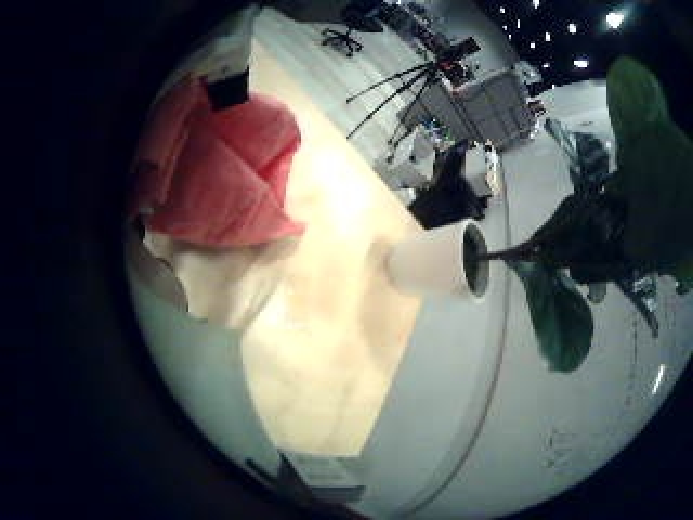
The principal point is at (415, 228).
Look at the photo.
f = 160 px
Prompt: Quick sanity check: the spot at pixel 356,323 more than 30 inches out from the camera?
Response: No

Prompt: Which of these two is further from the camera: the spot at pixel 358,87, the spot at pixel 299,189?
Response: The spot at pixel 358,87

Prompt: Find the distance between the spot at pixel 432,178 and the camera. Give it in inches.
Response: 49.7 inches

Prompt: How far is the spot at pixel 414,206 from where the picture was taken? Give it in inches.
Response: 52.4 inches

